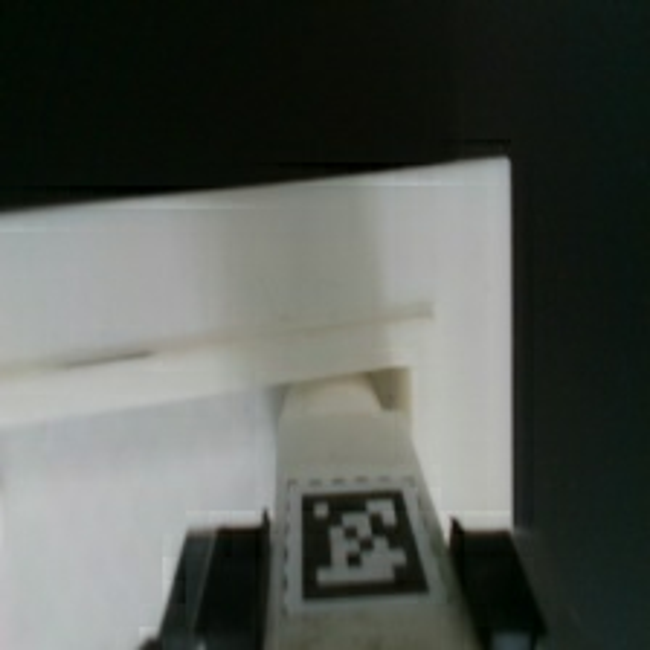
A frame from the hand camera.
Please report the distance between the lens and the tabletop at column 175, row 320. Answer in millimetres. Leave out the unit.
113

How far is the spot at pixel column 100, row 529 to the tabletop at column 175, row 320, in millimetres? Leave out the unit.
56

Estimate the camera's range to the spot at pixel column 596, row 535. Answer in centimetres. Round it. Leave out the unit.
16

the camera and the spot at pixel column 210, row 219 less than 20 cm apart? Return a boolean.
true

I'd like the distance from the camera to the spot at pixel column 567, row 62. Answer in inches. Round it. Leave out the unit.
6

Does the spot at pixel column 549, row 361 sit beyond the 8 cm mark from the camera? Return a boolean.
true

